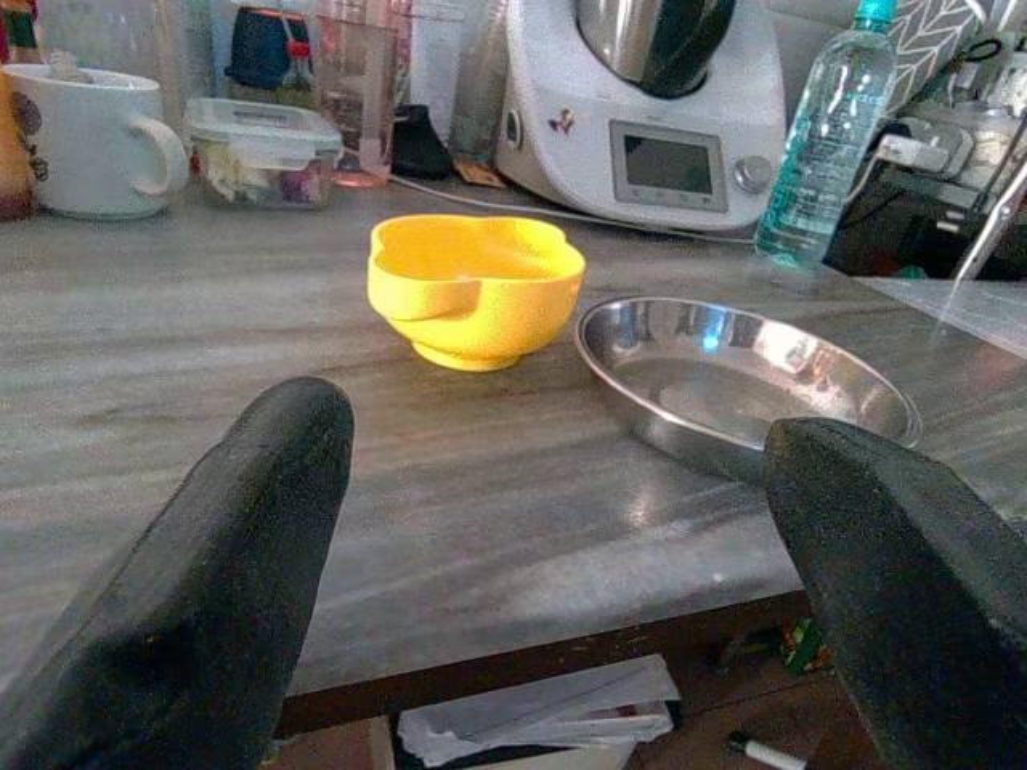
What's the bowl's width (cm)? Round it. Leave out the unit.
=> 10
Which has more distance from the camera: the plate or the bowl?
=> plate
